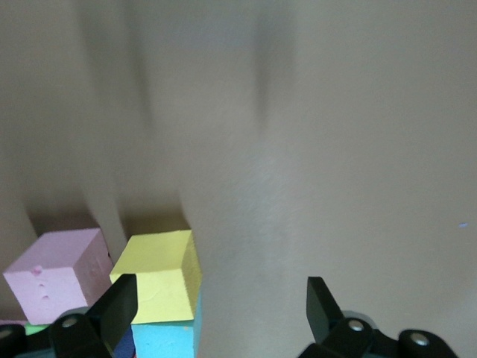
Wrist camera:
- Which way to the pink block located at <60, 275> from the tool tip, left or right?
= left
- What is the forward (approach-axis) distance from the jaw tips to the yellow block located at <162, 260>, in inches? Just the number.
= 3.4
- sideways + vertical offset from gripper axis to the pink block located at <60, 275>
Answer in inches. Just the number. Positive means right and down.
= (-5.6, 0.9)
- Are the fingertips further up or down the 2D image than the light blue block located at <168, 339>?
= up
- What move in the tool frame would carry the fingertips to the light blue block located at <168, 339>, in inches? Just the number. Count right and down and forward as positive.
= (-2.3, 3.8, 3.9)
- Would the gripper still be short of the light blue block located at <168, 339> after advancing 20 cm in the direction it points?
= no
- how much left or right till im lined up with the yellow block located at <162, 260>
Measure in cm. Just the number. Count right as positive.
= -5.8
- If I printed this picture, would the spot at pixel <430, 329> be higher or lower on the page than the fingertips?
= lower
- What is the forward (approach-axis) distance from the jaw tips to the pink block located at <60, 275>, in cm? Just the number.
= 7.5
